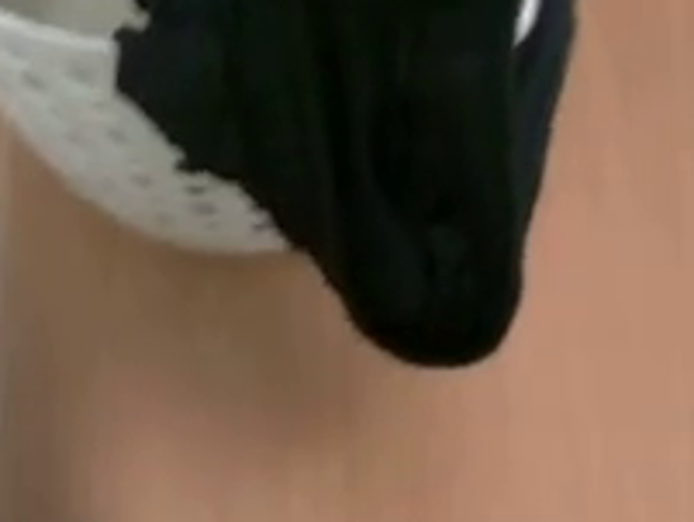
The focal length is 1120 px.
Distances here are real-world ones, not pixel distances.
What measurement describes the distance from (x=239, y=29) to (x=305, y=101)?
38 mm

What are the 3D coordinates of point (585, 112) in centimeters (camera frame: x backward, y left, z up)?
(-79.0, -16.6, 10.1)

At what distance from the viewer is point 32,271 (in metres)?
0.746

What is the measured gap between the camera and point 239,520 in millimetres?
680

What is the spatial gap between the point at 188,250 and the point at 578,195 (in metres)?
0.266

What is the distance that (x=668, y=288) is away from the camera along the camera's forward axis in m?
0.742

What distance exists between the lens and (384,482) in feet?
2.262

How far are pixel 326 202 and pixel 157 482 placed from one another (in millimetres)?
353

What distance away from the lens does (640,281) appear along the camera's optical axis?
2.439 feet

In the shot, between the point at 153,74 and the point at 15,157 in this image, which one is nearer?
the point at 153,74

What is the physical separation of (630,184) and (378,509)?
28.2 centimetres

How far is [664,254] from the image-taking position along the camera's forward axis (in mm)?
752

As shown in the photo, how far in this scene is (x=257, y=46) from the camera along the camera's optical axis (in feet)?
1.287

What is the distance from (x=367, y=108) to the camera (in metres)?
0.389

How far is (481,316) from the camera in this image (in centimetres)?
39.3

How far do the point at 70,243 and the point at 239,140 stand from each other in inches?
14.82

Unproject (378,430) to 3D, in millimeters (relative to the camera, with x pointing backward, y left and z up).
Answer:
(-703, -21, -108)

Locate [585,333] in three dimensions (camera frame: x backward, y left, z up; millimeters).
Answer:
(-728, -155, -48)

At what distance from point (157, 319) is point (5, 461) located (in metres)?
0.133

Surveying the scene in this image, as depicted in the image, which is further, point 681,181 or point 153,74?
point 681,181
